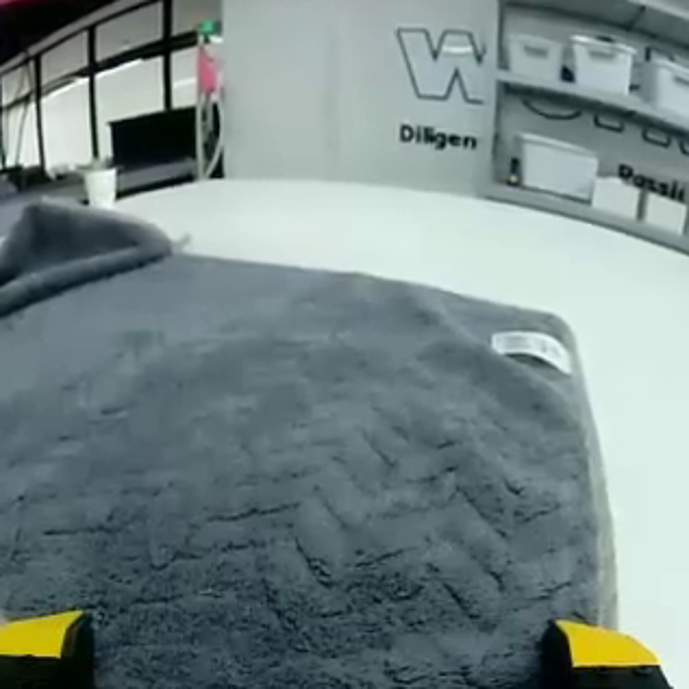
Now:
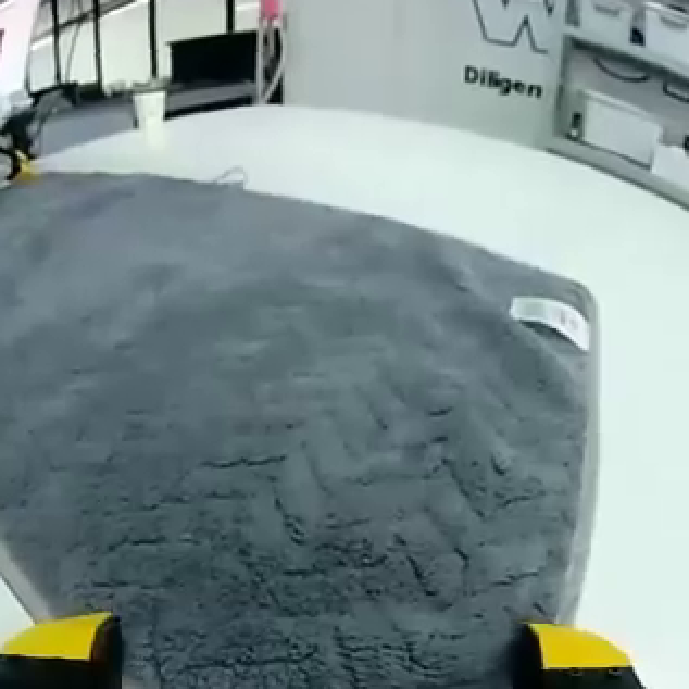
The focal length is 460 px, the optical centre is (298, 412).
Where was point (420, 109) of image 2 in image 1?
[359, 173]
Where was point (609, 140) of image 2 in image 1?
[548, 180]
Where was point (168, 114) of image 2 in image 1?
[117, 193]
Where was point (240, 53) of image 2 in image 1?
[179, 130]
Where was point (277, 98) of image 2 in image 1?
[218, 174]
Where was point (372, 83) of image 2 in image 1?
[310, 151]
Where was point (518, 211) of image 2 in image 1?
[497, 258]
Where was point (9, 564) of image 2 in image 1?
out of view
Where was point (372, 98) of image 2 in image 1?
[311, 167]
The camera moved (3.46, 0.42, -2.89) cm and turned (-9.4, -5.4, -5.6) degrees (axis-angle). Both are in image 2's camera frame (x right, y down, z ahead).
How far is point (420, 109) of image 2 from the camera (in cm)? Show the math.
Same point in image 1: (359, 173)
Lens distortion: too large to triangulate
Depth by eye ≈ 255.5 cm
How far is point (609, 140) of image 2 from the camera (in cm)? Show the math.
Same point in image 1: (548, 180)
Lens distortion: too large to triangulate
Depth by eye ≈ 167.6 cm
